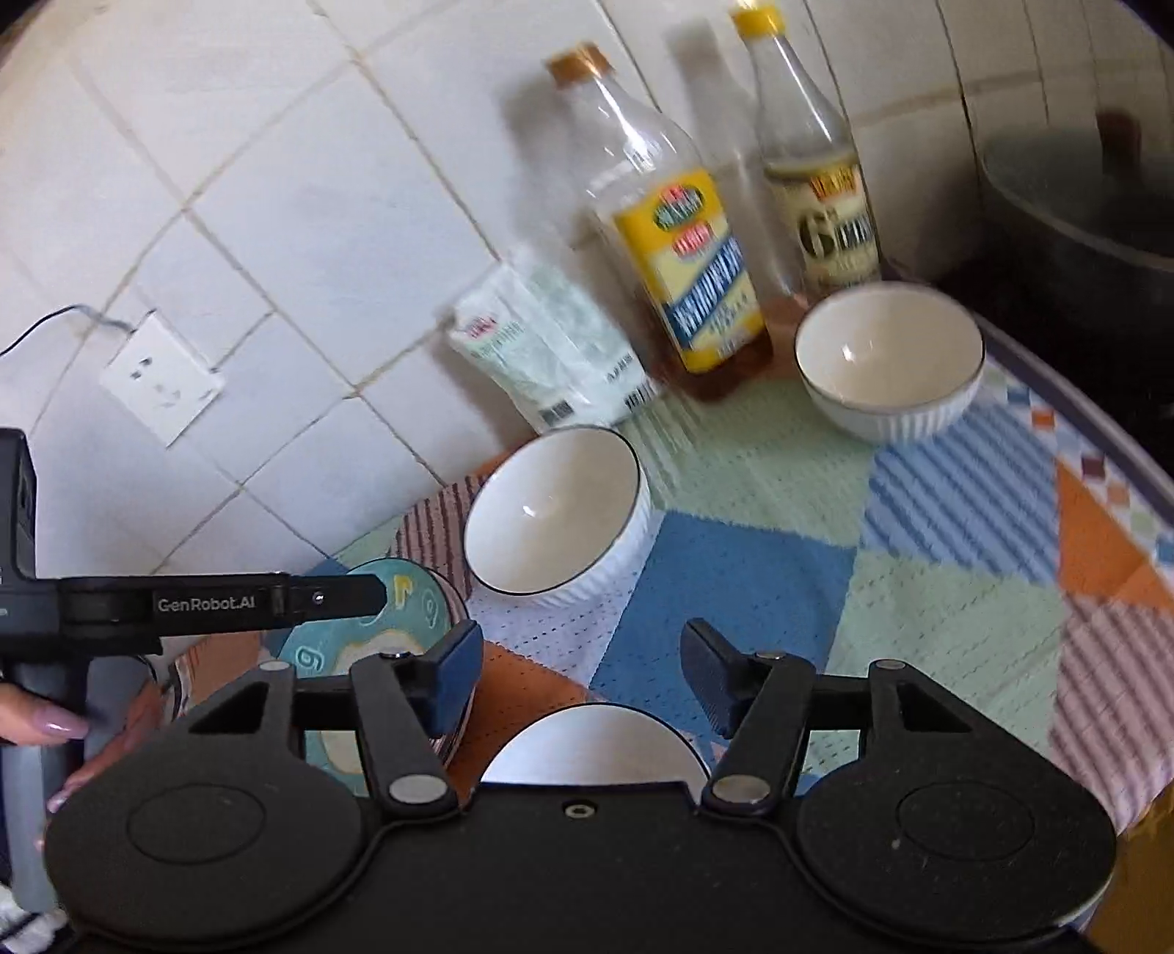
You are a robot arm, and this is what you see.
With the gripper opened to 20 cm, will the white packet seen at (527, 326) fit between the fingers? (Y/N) Y
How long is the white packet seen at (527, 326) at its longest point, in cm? 14 cm
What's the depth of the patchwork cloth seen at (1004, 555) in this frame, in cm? 22 cm
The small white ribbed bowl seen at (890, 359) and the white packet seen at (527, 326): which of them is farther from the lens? The white packet
